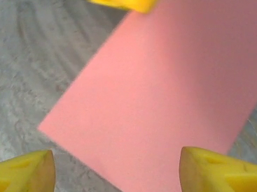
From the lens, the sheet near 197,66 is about 0.18 metres away.
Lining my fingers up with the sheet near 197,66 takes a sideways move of 0.05 metres right.
